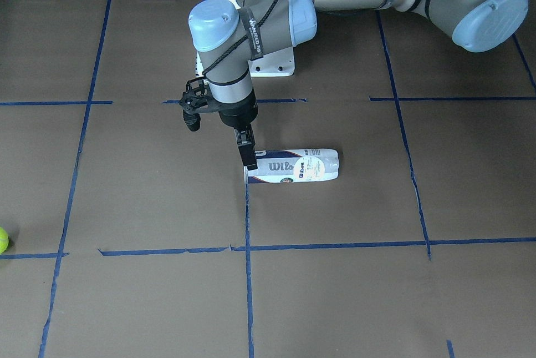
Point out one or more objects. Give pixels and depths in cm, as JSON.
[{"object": "Wilson tennis ball can", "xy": [290, 165], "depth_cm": 85.7}]
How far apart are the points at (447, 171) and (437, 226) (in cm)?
15.2
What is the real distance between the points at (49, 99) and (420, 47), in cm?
101.8
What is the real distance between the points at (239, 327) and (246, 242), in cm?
18.0
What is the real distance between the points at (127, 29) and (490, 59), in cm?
103.1
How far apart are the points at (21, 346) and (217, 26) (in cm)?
68.5
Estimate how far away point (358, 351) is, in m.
0.757
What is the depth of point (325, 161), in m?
0.854
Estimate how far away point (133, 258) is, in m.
0.813
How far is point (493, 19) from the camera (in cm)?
66.6
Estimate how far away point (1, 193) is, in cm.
85.9
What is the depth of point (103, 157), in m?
0.913
